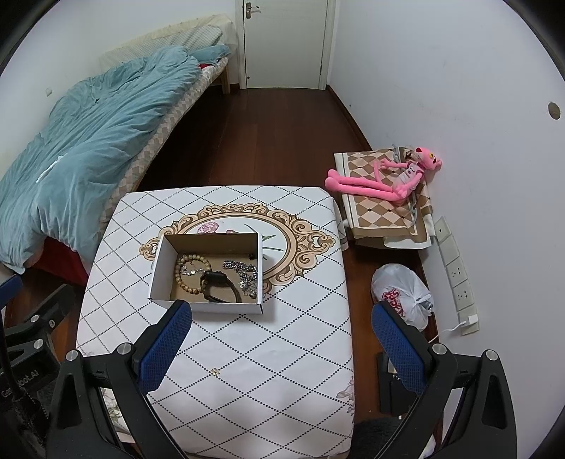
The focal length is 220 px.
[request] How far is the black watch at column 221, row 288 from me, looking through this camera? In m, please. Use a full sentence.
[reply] The black watch at column 221, row 288 lies at roughly 0.371 m from the camera.
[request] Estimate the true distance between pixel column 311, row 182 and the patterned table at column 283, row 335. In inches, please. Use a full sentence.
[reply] A straight line from pixel column 311, row 182 to the patterned table at column 283, row 335 would be 38.0 in long.
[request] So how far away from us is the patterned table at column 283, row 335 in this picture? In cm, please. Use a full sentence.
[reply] Relative to the camera, the patterned table at column 283, row 335 sits at a depth of 33.3 cm.
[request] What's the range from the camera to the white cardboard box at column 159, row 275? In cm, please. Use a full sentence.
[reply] From the viewpoint of this photo, the white cardboard box at column 159, row 275 is 32.4 cm away.
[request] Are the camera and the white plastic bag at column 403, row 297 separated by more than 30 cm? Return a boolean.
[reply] True
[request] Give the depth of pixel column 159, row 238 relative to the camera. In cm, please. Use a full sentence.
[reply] From the viewpoint of this photo, pixel column 159, row 238 is 42.4 cm away.
